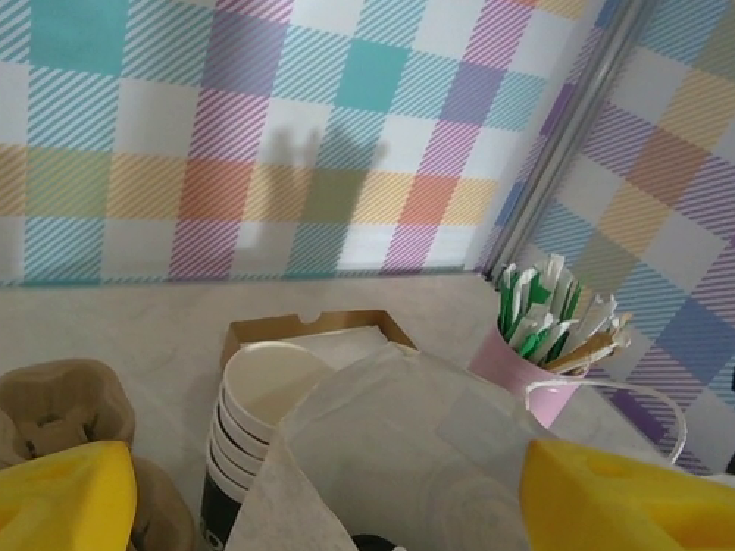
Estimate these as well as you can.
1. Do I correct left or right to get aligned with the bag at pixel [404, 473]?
right
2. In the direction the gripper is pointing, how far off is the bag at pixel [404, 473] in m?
0.201 metres
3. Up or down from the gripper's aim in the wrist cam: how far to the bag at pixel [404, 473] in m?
0.215 metres down
